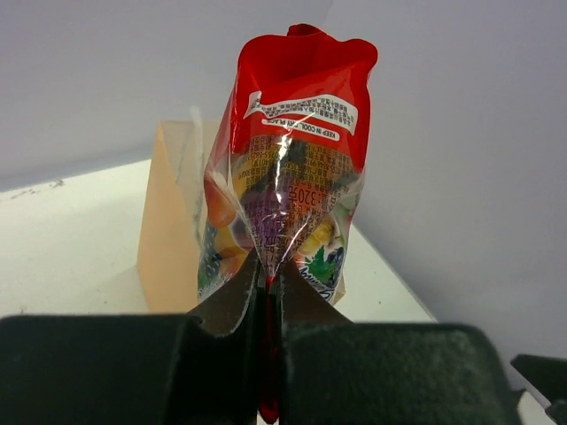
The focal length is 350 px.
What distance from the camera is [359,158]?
0.441 feet

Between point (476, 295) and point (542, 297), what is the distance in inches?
4.02

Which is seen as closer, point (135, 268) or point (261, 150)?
point (261, 150)

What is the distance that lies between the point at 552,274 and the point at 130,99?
27.73 inches

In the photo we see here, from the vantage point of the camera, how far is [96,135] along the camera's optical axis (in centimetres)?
53.5

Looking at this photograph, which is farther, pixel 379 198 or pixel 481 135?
pixel 379 198

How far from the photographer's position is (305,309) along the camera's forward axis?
0.08 meters

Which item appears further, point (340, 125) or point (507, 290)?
point (507, 290)

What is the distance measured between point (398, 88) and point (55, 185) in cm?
58.4

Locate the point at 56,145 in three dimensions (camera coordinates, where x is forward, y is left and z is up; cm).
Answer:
(50.3, 34.3, 10.3)

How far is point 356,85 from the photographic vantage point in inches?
5.37

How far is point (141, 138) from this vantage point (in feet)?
1.98

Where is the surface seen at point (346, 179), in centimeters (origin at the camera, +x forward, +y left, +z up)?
(13.0, -2.2, 1.4)

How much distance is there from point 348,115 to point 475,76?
0.50 meters

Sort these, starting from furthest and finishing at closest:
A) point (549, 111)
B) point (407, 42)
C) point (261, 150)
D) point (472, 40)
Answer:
point (407, 42), point (472, 40), point (549, 111), point (261, 150)

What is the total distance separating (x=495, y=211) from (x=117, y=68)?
0.61 meters

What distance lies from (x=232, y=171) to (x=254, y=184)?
0.044ft

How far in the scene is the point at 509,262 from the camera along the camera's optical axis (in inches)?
22.31

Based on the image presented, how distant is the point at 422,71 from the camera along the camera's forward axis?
57.1 centimetres

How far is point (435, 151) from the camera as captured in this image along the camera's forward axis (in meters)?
0.60

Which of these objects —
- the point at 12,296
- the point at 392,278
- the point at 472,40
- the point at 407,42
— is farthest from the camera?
the point at 392,278

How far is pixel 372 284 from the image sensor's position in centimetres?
63.8

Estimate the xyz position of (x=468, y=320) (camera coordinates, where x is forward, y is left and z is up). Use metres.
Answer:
(0.652, -0.341, -0.201)
